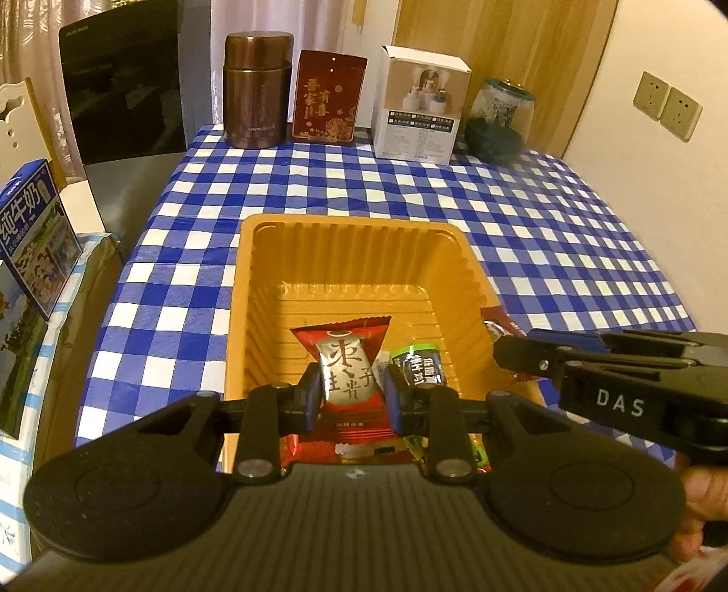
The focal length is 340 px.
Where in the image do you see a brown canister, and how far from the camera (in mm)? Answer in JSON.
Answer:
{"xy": [256, 91], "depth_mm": 451}

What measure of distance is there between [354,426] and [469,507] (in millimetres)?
98

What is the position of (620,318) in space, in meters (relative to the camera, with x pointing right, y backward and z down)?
(0.374, -0.368, 0.042)

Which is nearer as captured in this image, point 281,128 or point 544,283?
point 544,283

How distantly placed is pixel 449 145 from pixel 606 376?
525mm

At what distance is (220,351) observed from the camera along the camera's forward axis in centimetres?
27.0

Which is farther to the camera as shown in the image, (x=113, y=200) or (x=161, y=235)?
(x=113, y=200)

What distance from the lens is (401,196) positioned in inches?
18.72

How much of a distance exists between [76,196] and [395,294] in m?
1.14

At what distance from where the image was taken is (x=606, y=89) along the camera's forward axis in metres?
0.53

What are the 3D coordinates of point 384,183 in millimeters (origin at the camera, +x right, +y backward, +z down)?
(45, -495, -158)

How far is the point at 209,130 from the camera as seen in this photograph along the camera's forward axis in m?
0.55

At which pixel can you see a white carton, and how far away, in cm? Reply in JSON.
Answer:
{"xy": [420, 106], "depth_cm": 48.1}

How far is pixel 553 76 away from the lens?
560mm

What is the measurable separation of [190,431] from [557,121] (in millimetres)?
906

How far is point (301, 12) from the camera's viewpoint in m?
1.00

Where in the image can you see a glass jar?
(498,121)

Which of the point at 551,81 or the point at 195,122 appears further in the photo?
the point at 195,122

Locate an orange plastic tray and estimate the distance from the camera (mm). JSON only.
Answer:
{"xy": [350, 241], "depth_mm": 320}

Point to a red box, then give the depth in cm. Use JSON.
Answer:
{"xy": [328, 98], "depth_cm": 49.1}

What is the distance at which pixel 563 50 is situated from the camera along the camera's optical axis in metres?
0.51

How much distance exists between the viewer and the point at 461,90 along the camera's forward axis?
0.46 meters
